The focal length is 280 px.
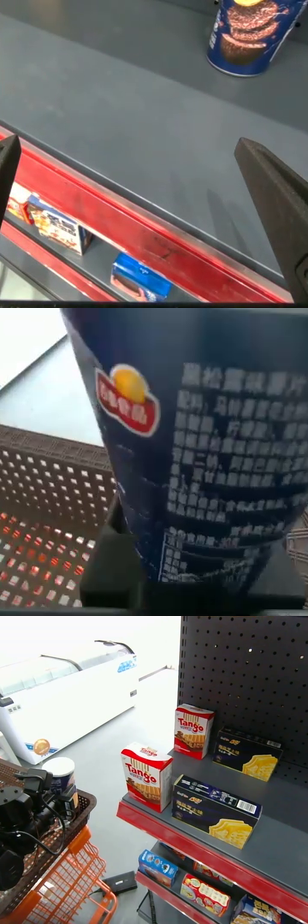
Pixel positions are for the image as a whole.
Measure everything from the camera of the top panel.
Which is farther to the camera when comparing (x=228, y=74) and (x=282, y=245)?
(x=228, y=74)

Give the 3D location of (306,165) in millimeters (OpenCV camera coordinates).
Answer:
(130, 10, 267)

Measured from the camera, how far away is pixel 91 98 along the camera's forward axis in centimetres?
27.8

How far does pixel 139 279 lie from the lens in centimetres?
45.0

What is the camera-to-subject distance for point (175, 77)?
31.3 centimetres

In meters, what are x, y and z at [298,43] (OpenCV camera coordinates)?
(0.177, -0.139, 0.381)

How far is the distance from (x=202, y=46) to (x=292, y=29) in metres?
0.116

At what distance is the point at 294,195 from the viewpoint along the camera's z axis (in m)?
0.098

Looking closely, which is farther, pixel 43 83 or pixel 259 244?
pixel 43 83

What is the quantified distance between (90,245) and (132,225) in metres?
0.384

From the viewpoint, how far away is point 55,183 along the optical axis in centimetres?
23.8

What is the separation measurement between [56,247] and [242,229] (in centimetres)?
45.3

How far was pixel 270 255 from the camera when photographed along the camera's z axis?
0.691 ft

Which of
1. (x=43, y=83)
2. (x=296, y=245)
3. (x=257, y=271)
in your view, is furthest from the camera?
(x=43, y=83)

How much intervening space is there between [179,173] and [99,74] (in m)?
0.143

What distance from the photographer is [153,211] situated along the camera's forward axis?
22.0 centimetres

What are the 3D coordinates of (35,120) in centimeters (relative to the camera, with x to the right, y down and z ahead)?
(-11.2, -3.2, 25.1)

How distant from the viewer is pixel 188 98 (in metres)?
0.297

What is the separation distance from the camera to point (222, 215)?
22.3 cm

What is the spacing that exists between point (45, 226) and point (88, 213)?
1.166 ft

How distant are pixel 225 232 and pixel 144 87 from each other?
0.163 metres

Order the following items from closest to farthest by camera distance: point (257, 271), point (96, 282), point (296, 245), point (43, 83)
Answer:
1. point (296, 245)
2. point (257, 271)
3. point (43, 83)
4. point (96, 282)

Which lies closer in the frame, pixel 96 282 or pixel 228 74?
pixel 228 74
